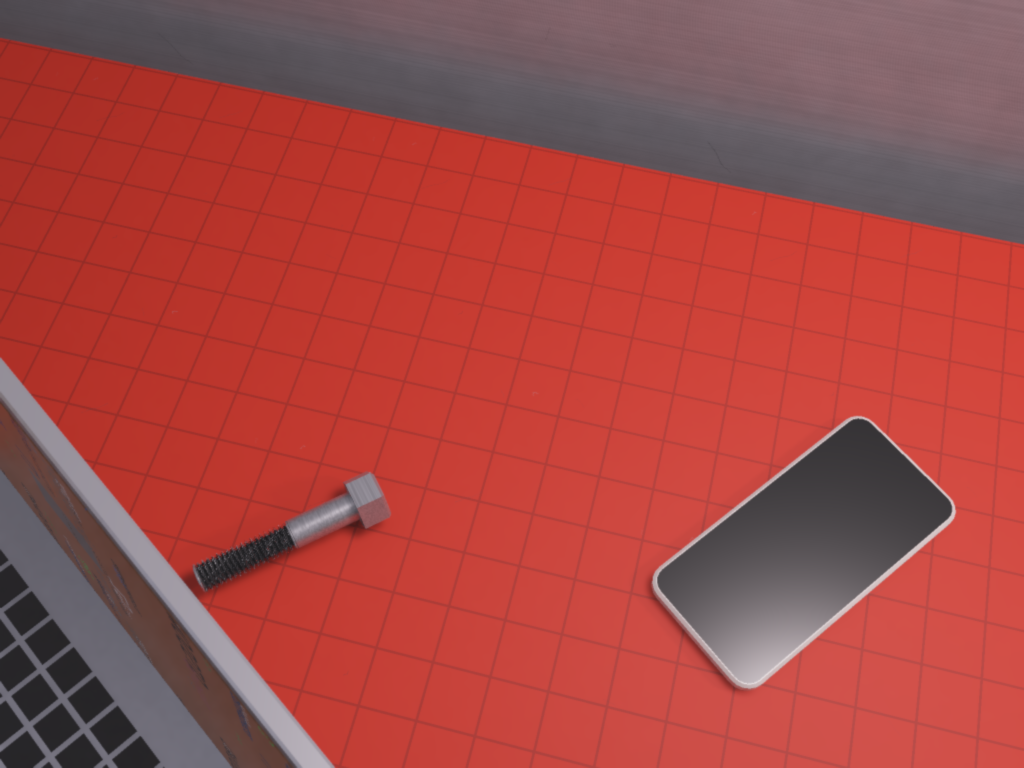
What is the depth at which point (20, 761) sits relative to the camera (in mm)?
541

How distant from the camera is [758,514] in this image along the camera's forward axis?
603mm

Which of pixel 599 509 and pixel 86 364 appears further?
pixel 86 364

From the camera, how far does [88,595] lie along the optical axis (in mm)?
579

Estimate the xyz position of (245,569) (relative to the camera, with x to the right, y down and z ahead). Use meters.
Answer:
(-0.134, 0.094, 0.588)

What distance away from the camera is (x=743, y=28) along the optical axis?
0.659 meters

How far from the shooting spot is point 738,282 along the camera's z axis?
677mm

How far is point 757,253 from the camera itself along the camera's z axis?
0.686 meters

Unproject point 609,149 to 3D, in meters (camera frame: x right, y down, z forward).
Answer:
(0.065, -0.157, 0.780)

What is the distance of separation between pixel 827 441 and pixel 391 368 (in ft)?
0.789

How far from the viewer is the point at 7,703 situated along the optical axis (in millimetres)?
554

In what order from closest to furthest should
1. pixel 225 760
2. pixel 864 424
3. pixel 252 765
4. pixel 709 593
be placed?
1. pixel 252 765
2. pixel 225 760
3. pixel 709 593
4. pixel 864 424

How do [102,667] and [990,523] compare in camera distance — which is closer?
[102,667]

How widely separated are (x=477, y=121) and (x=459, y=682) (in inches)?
15.37

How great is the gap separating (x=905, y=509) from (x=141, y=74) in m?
0.535

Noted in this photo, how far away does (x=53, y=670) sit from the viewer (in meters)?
0.561

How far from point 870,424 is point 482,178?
0.271 meters
